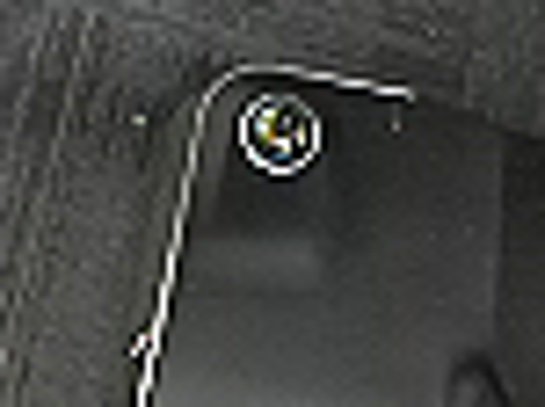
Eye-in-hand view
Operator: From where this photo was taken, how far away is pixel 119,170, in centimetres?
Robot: 71.2 cm
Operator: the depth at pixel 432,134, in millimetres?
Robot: 476 mm
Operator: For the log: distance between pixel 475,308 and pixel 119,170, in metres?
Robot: 0.415 m
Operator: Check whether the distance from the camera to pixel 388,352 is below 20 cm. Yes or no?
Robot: no
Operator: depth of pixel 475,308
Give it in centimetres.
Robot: 44.0 cm
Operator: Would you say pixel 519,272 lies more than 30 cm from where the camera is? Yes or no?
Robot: yes
